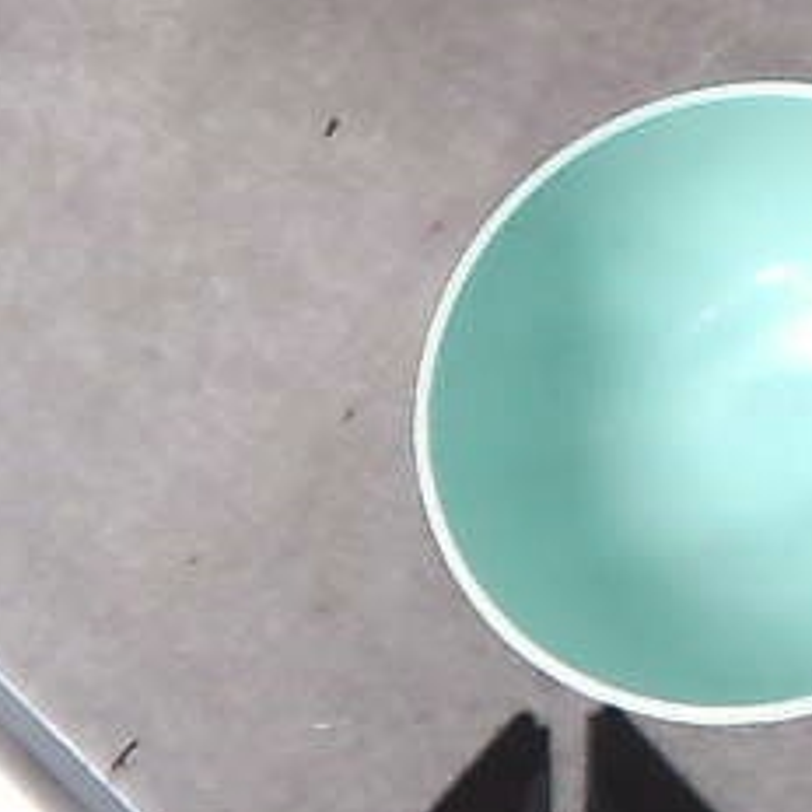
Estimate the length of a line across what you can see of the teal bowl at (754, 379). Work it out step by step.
Physical size ≈ 12.2 cm
Edge pixels: (749, 85), (749, 719)
Apparent size = 719 - 85 = 634 px
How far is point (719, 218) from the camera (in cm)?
32.8
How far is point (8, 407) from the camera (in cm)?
40.1
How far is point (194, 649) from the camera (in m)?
0.361
